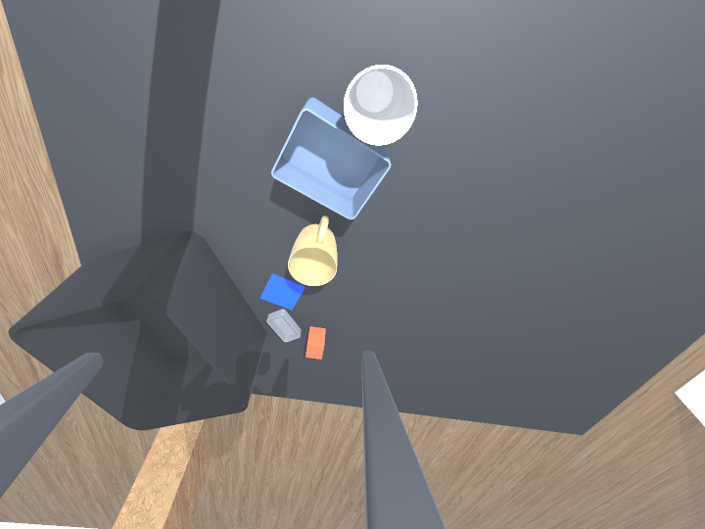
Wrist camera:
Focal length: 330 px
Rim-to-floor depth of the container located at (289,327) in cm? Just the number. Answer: 1.4
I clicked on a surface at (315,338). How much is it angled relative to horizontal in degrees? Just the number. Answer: 90
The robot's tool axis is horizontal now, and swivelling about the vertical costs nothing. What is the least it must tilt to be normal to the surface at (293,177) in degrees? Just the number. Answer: 0
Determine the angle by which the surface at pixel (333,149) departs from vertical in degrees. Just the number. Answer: 90
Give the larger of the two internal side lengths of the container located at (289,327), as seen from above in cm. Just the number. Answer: 6.4
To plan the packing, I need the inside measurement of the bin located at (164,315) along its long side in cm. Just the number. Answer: 26.0
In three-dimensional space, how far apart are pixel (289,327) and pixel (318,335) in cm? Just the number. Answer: 6.2
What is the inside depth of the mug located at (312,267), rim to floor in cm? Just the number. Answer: 7.4
